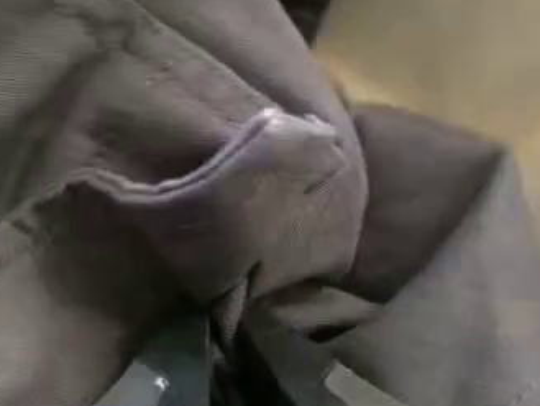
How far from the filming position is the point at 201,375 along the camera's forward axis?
0.227ft

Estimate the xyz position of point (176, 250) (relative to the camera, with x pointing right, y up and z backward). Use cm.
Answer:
(-1.7, -0.9, -9.4)

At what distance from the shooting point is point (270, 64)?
0.385 feet

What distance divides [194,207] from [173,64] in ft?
0.11

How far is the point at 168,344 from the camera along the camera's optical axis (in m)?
0.08

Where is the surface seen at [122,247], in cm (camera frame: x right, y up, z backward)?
(-2.8, -0.8, -9.7)

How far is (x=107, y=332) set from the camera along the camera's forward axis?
96 mm

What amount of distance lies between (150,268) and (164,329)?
0.055ft

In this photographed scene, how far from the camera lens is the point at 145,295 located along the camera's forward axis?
99 millimetres

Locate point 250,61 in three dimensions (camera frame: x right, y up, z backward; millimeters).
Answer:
(-5, 30, -116)

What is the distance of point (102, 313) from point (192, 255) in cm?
2.1

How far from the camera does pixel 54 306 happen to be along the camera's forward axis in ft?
0.30

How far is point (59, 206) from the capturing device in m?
0.09

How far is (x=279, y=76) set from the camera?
0.386 feet

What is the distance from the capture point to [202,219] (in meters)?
0.09
